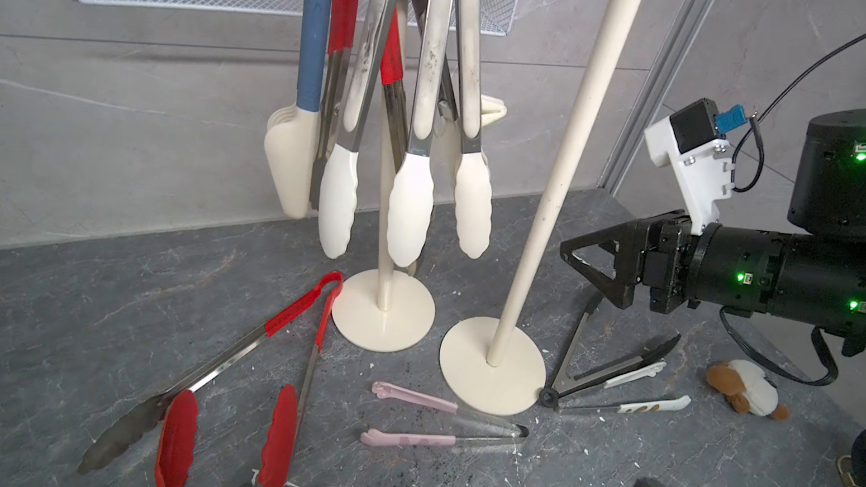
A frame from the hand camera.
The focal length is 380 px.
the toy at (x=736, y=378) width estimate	60 mm.
